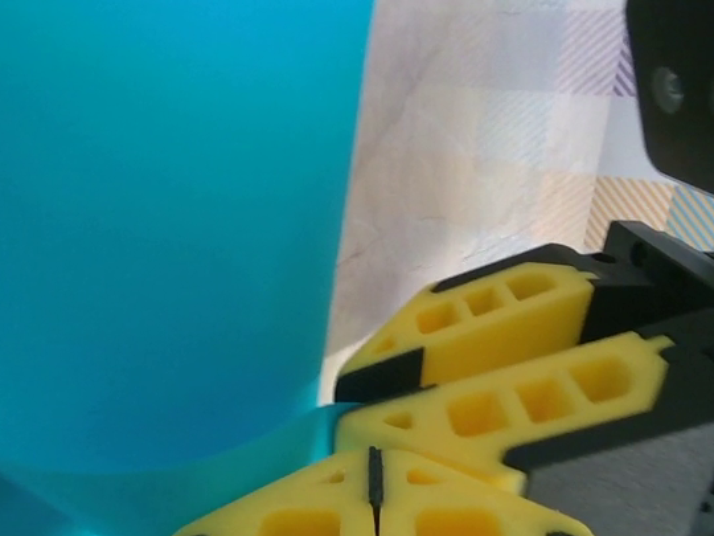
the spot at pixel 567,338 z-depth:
0.120 m.
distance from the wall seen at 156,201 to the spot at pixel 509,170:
0.203 m.
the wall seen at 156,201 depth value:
0.083 m.
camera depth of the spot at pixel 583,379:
0.095 m.
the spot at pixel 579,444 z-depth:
0.080 m.
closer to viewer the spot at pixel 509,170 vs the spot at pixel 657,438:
The spot at pixel 657,438.
